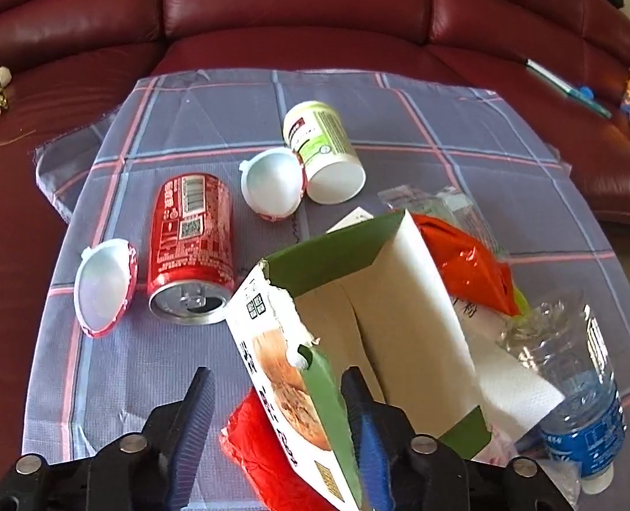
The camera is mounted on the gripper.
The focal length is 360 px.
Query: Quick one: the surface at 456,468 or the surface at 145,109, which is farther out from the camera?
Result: surface at 145,109
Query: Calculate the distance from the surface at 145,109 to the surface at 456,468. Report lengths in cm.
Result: 45.6
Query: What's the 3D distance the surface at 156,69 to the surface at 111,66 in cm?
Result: 10.8
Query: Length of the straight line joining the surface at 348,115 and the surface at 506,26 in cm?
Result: 92.4
